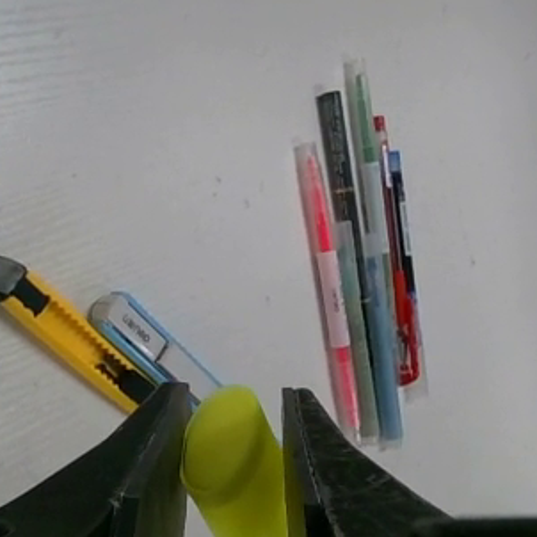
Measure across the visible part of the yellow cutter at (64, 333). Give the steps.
Physical span ≈ 1.6 cm
Endpoints: (51, 349), (82, 314)
Span in the image = √((82 - 51)² + (349 - 314)²) = 47 px
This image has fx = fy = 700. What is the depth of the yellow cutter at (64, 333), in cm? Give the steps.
Depth = focal length · physical span / span in the image = 700 · 1.6 / 47 = 23.8 cm
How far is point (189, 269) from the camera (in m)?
0.286
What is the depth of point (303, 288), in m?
0.337
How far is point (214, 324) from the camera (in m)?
0.296
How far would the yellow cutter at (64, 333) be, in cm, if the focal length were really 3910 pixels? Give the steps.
Depth = focal length · physical span / span in the image = 3910 · 1.6 / 47 = 133.1 cm
